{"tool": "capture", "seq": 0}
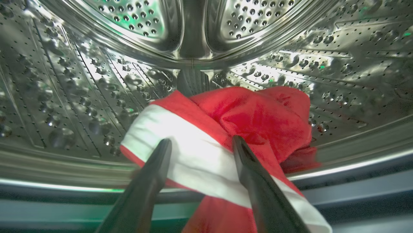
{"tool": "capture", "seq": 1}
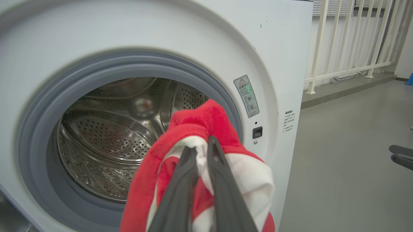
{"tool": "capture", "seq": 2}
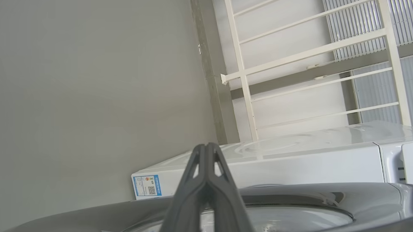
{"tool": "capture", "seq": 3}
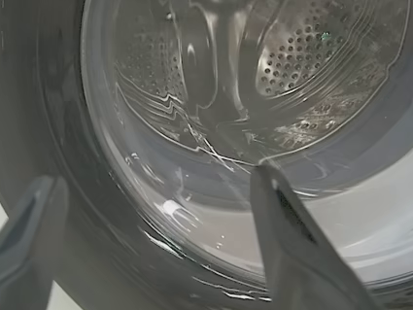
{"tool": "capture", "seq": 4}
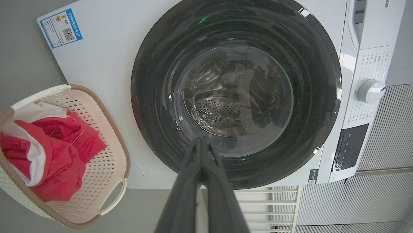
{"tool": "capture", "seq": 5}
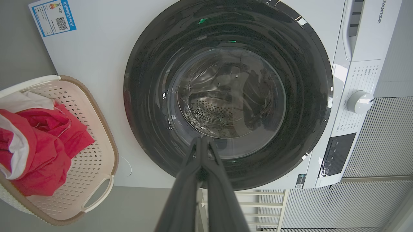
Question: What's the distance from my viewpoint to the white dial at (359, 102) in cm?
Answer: 33.3 cm

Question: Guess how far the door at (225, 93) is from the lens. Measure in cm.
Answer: 40.4 cm

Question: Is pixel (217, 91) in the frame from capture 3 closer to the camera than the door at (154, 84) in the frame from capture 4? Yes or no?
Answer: no

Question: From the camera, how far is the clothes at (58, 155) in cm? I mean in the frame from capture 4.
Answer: 26.2 cm

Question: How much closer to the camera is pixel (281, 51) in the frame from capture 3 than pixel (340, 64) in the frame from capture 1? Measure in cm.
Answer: 91.8 cm

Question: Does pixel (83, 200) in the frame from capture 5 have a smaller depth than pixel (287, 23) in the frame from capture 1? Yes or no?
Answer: no

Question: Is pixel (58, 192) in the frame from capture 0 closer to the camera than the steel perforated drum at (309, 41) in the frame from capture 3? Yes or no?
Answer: yes

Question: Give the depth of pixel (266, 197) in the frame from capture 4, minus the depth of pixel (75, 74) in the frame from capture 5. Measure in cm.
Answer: 93.5 cm

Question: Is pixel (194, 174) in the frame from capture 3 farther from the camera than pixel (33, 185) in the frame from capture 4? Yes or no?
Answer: yes

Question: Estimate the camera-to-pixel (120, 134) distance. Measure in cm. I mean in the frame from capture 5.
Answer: 45.1 cm

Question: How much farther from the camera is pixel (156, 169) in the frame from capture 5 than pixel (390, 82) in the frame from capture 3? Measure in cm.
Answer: 8.7 cm

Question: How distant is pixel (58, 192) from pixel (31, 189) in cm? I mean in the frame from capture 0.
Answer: 1.6 cm

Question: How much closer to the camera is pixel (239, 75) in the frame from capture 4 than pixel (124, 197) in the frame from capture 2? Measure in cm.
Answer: 25.7 cm

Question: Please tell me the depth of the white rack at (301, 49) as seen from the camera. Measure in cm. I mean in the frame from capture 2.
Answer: 108.1 cm

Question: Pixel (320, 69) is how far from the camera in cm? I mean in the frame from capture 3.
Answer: 40.9 cm

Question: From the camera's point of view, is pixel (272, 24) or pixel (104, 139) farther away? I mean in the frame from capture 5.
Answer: pixel (104, 139)

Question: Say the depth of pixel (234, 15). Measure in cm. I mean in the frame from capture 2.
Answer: 118.6 cm

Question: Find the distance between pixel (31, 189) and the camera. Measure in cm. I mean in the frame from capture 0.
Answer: 9.8 cm

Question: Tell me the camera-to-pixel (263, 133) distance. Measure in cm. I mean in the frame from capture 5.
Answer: 39.7 cm

